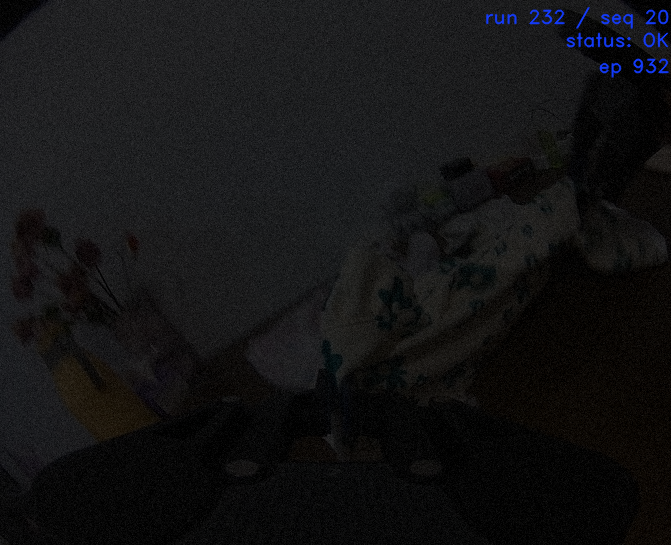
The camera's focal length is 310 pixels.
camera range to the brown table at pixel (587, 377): 0.175 m
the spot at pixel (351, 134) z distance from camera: 0.626 m
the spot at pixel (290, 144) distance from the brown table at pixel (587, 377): 0.676 m
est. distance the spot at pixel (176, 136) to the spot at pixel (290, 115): 0.277 m
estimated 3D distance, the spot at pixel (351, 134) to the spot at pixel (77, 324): 0.798 m
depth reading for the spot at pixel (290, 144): 0.626 m
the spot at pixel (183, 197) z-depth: 0.645 m
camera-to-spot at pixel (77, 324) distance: 0.569 m
